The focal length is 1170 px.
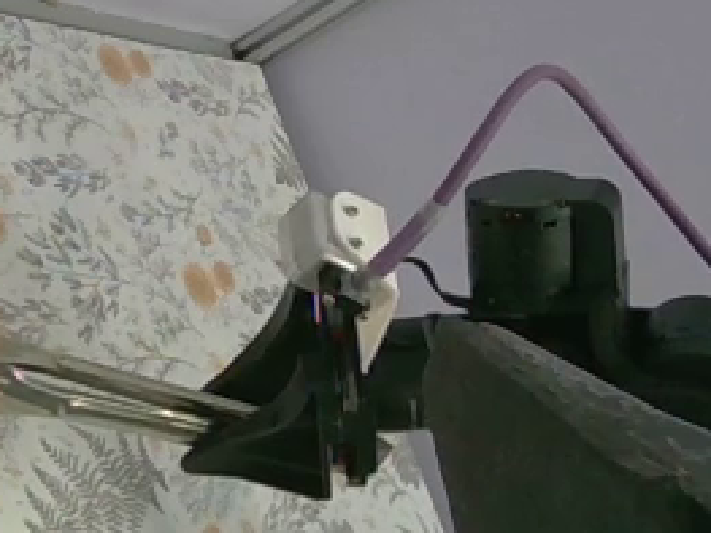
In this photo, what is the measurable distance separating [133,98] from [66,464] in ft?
1.192

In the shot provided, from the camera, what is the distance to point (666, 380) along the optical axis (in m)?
0.553

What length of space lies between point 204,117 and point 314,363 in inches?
21.38

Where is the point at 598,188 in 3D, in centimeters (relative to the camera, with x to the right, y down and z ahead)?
(10.7, -3.7, 56.3)

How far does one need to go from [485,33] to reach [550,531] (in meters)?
1.030

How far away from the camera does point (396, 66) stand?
3.787ft

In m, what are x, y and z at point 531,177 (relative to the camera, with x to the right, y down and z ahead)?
(0.080, -0.043, 0.579)

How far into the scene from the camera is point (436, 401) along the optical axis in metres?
0.150

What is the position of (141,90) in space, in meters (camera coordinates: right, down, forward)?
(-0.185, -0.152, 0.988)

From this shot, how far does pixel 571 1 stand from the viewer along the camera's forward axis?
107.5 centimetres

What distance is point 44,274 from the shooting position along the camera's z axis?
0.783 meters

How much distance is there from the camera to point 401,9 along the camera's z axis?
1.150 metres

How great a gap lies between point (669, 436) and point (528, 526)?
0.063 ft

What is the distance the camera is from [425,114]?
1142 mm

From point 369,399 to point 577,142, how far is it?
1.881ft

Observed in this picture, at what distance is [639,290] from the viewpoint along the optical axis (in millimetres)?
1055

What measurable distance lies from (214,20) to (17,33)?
295 mm

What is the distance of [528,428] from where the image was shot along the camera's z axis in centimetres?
12.0
